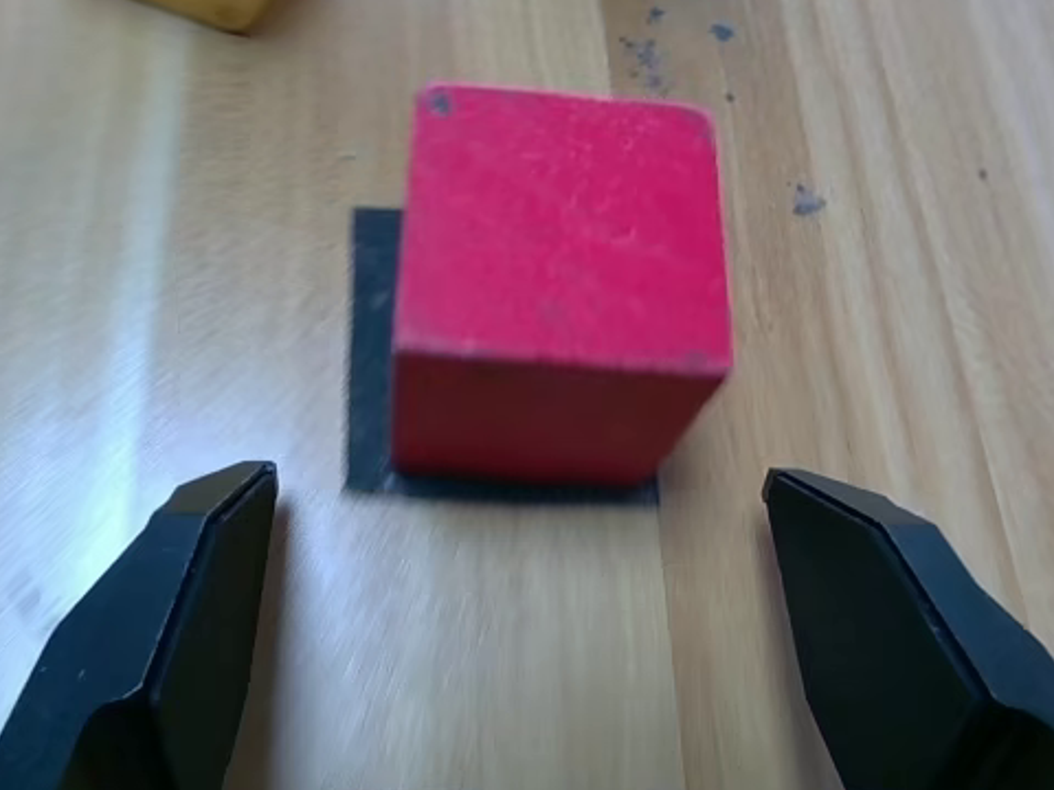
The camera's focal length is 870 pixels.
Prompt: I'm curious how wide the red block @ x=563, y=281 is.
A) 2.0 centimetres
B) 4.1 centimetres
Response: B

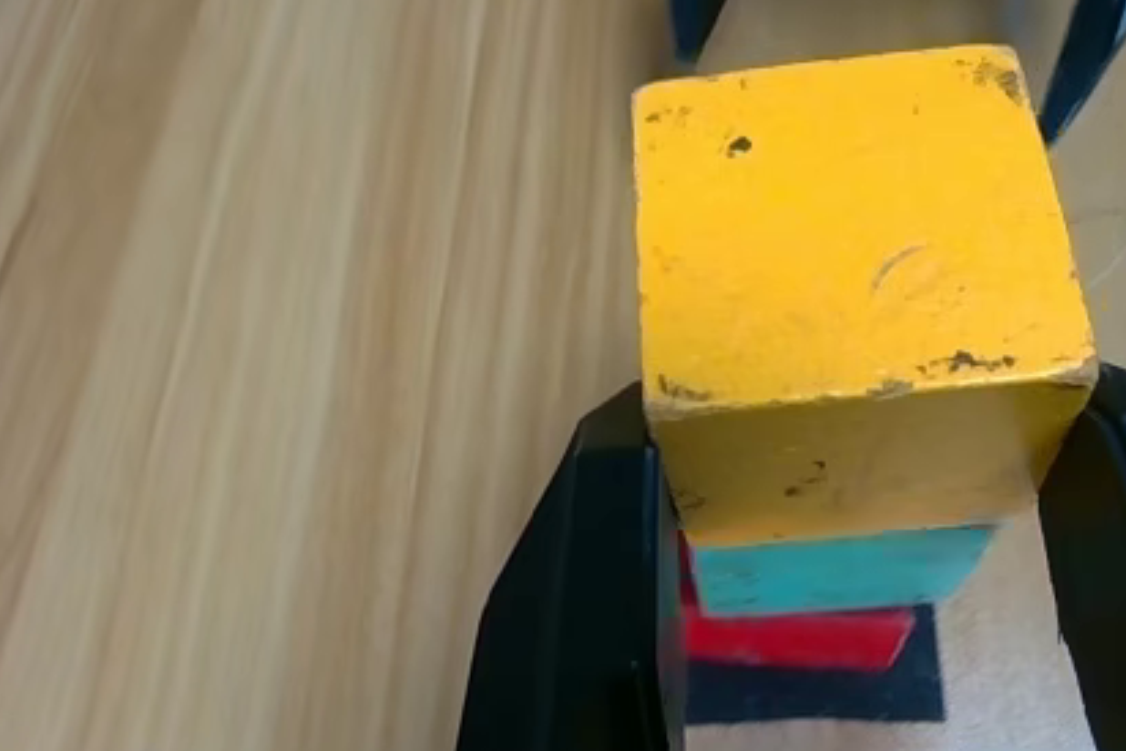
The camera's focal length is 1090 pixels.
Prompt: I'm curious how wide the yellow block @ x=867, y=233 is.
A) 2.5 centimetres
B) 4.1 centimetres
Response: B

